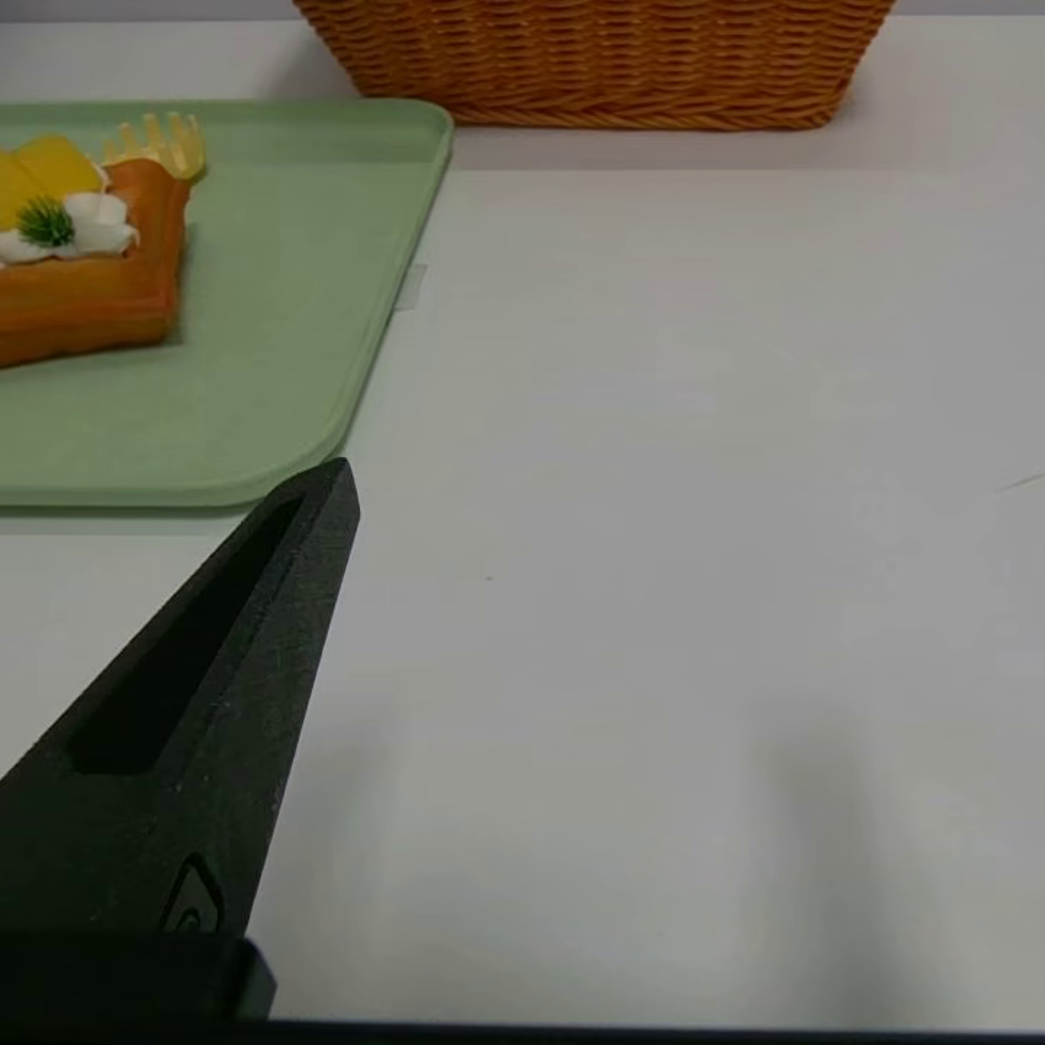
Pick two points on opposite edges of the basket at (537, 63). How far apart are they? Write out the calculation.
Actual size ≈ 22.9 cm
Edges: (341, 65), (857, 65)
Size in pixels = 857 − 341 = 516 px
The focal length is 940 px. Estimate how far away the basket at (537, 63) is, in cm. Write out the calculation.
Depth = focal length × actual size ÷ size in pixels = 940 × 22.9 ÷ 516 = 41.7 cm
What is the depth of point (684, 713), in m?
0.212
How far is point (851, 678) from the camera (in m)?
0.217
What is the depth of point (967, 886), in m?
0.182
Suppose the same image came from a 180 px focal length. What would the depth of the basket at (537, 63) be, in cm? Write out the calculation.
Depth = focal length × actual size ÷ size in pixels = 180 × 22.9 ÷ 516 = 8.0 cm
